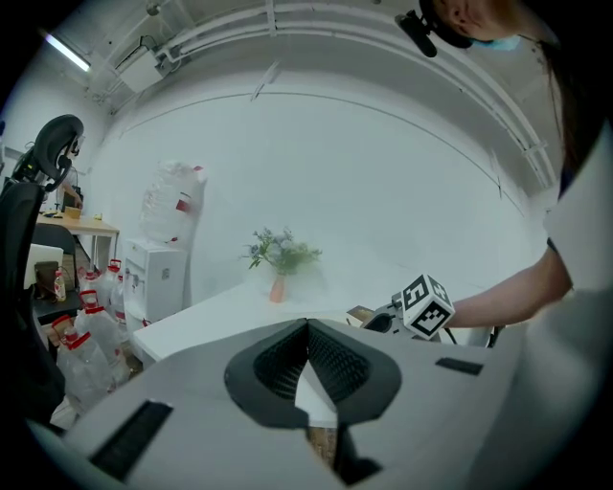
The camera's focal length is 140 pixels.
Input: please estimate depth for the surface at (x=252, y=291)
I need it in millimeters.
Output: around 710 mm
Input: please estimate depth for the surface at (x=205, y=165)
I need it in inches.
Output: around 33.0 in
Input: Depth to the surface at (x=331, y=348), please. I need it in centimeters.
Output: around 7.2 cm
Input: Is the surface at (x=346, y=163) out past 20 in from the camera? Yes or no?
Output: yes
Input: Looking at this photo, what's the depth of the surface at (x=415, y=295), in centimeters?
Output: around 20.6 cm
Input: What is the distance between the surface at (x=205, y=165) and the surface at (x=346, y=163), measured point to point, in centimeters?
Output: around 97.5 cm
